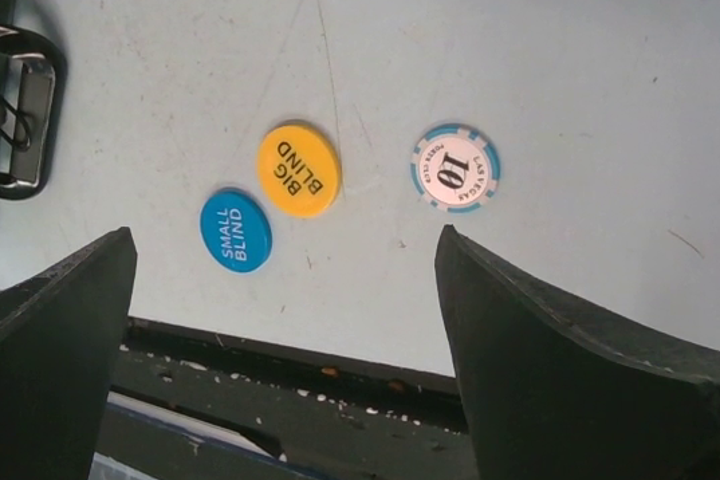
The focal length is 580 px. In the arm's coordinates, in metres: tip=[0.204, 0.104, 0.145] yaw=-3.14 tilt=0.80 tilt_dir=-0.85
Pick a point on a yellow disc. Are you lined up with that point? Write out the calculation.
Yellow disc: at (299, 169)
Spot straight below the gripper: (456, 134)
Offset right in the image ≈ -0.080 m
Offset up in the image ≈ -0.030 m
Image right, in the arm's axes = (cos(yaw), sin(yaw)) = (cos(-3.14), sin(-3.14)) = (-1.000, -0.002)
Image up, in the arm's axes = (-sin(yaw), cos(yaw)) = (0.002, -1.000)
Move = offset right × image right + offset up × image up = -0.080 × (-1.000, -0.002) + (-0.030) × (0.002, -1.000) = (0.080, 0.030) m
Goal = tip + move = (0.204, 0.104) + (0.080, 0.030) = (0.284, 0.134) m
Length of the move = √(0.080² + 0.030²) = 0.085 m
Lined up (within 0.02 m)? 0.085 ≥ 0.02, so no
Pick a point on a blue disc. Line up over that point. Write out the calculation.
Blue disc: at (236, 231)
Spot straight below the gripper: (456, 134)
Offset right in the image ≈ -0.123 m
Offset up in the image ≈ -0.076 m
Image right, in the arm's axes = (cos(yaw), sin(yaw)) = (cos(-3.14), sin(-3.14)) = (-1.000, -0.002)
Image up, in the arm's axes = (-sin(yaw), cos(yaw)) = (0.002, -1.000)
Move = offset right × image right + offset up × image up = -0.123 × (-1.000, -0.002) + (-0.076) × (0.002, -1.000) = (0.123, 0.076) m
Goal = tip + move = (0.204, 0.104) + (0.123, 0.076) = (0.327, 0.180) m
Length of the move = √(0.123² + 0.076²) = 0.145 m
Already lined up (within 0.02 m)? 0.145 ≥ 0.02, so no
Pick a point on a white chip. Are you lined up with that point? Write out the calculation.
White chip: at (456, 169)
Spot straight below the gripper: (456, 134)
Offset right in the image ≈ 0.001 m
Offset up in the image ≈ -0.016 m
Image right, in the arm's axes = (cos(yaw), sin(yaw)) = (cos(-3.14), sin(-3.14)) = (-1.000, -0.002)
Image up, in the arm's axes = (-sin(yaw), cos(yaw)) = (0.002, -1.000)
Move = offset right × image right + offset up × image up = 0.001 × (-1.000, -0.002) + (-0.016) × (0.002, -1.000) = (-0.001, 0.016) m
Goal = tip + move = (0.204, 0.104) + (-0.001, 0.016) = (0.203, 0.120) m
Length of the move = √((-0.001)² + 0.016²) = 0.016 m
Lined up (within 0.02 m)? 0.016 < 0.02, so yes
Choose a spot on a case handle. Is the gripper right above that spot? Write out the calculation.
Case handle: at (18, 129)
Spot straight below the gripper: (456, 134)
Offset right in the image ≈ -0.299 m
Offset up in the image ≈ -0.035 m
Image right, in the arm's axes = (cos(yaw), sin(yaw)) = (cos(-3.14), sin(-3.14)) = (-1.000, -0.002)
Image up, in the arm's axes = (-sin(yaw), cos(yaw)) = (0.002, -1.000)
Move = offset right × image right + offset up × image up = -0.299 × (-1.000, -0.002) + (-0.035) × (0.002, -1.000) = (0.299, 0.036) m
Goal = tip + move = (0.204, 0.104) + (0.299, 0.036) = (0.503, 0.140) m
Length of the move = √(0.299² + 0.036²) = 0.301 m
Lined up (within 0.02 m)? 0.301 ≥ 0.02, so no
